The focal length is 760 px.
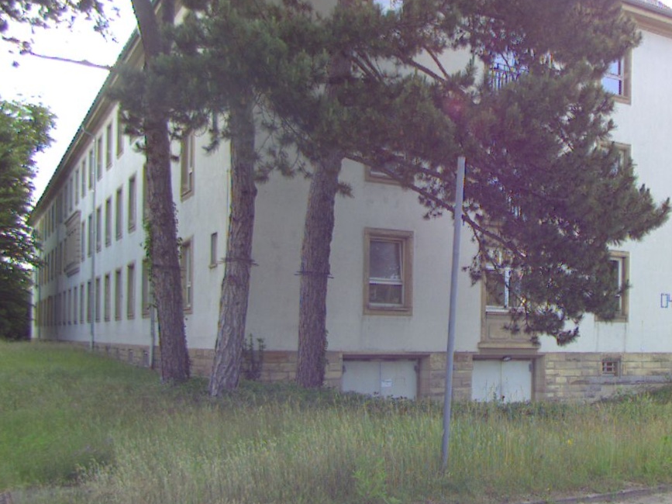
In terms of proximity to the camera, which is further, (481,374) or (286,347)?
(481,374)

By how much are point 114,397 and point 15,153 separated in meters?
39.6

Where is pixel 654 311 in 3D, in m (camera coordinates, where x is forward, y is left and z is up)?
(25.36, -10.97, -1.92)

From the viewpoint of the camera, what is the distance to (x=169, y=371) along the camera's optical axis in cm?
1537

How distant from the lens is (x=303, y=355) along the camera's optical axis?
15.8 metres

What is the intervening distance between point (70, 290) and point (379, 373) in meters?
33.1

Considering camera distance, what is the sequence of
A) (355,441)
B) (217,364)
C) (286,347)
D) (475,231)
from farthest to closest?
1. (286,347)
2. (475,231)
3. (217,364)
4. (355,441)

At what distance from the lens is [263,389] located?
12253 mm

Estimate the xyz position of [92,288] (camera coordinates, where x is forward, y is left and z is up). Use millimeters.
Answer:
(40549, 12410, -1853)

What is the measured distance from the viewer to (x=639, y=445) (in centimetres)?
814

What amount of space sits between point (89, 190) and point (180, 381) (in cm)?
2981

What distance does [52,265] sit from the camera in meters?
57.4

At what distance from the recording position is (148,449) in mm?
7167

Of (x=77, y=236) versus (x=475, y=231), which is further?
(x=77, y=236)

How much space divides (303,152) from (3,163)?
139ft

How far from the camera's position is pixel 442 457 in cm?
692

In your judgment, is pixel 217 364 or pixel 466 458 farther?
pixel 217 364

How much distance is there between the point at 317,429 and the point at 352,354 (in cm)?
1331

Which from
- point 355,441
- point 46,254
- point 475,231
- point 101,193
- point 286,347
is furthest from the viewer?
point 46,254

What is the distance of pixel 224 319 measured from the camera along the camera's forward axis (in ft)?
45.1

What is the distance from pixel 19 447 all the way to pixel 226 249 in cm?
622

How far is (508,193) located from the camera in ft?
48.0

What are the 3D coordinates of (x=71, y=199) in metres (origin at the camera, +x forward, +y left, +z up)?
(48.81, 16.01, 2.92)
